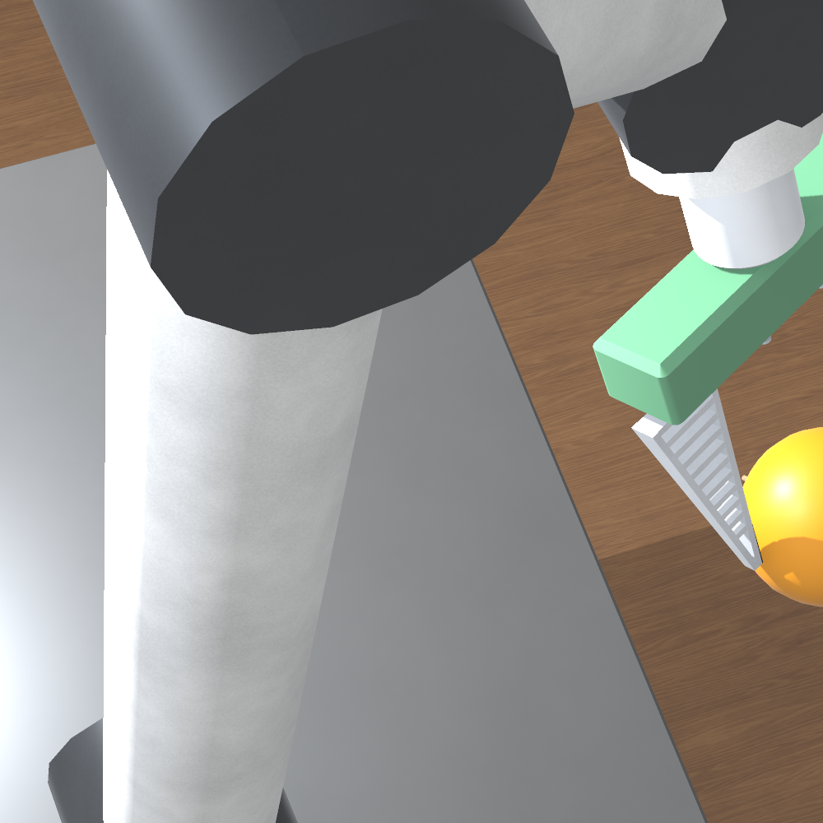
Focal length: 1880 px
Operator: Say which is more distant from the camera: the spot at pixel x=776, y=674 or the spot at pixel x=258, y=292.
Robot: The spot at pixel x=776, y=674
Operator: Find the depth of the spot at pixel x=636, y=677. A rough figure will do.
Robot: 102 centimetres
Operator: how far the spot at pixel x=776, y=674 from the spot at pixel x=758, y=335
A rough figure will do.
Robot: 138 centimetres
